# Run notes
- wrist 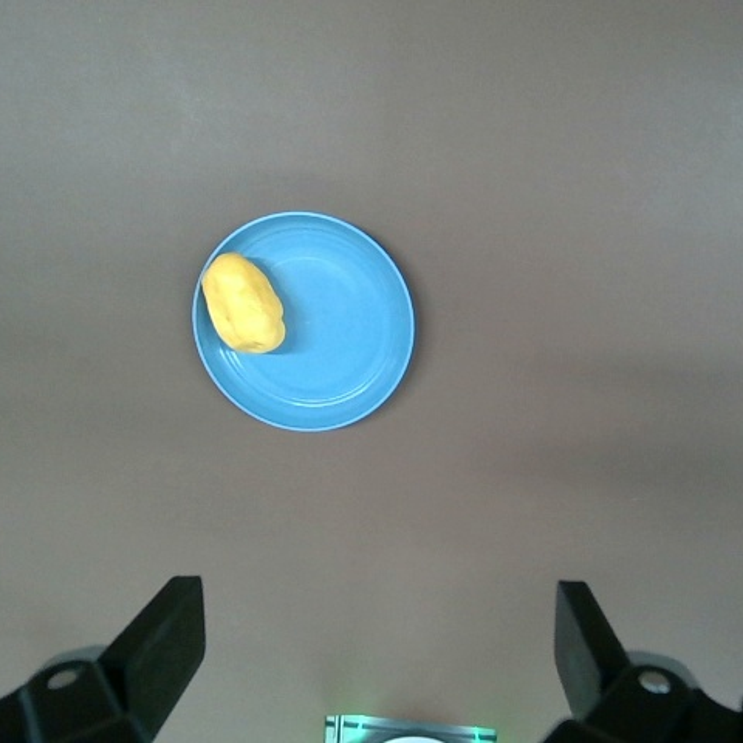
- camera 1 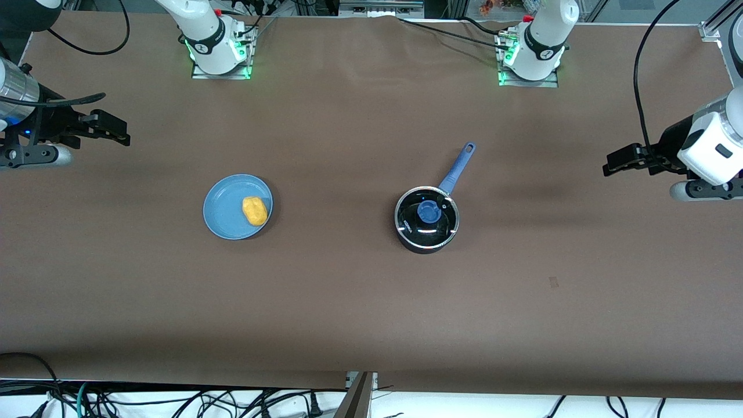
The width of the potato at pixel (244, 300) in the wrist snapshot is 59 millimeters.
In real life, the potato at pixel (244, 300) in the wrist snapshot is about 90 millimeters long.
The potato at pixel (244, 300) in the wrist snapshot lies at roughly 499 millimeters from the camera.
